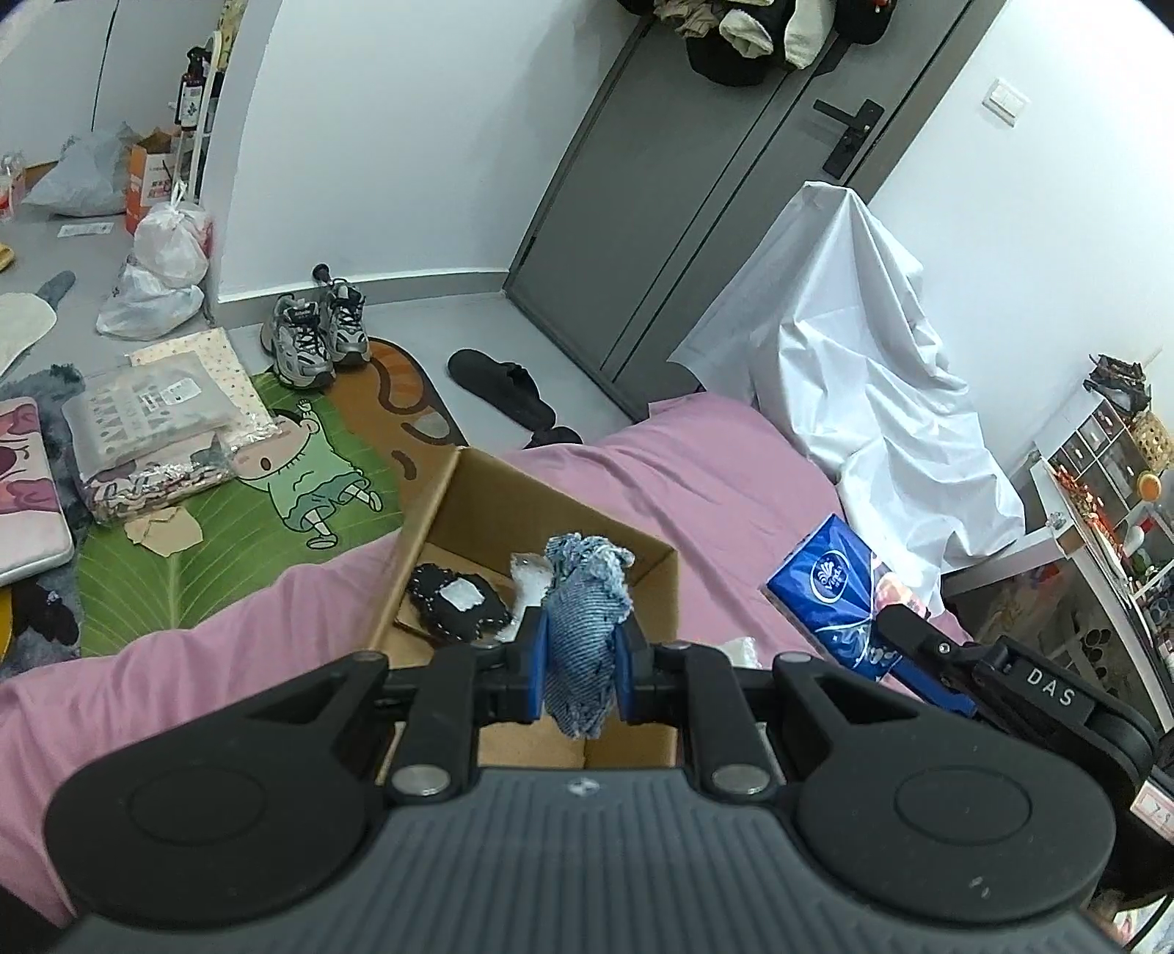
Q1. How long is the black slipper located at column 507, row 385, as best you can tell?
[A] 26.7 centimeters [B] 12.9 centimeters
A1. A

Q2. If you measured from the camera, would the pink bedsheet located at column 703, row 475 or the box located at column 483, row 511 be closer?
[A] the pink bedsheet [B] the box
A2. B

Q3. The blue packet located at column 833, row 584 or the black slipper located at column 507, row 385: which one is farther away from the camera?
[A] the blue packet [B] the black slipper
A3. B

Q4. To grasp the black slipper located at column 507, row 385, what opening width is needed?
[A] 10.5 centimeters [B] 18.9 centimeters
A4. A

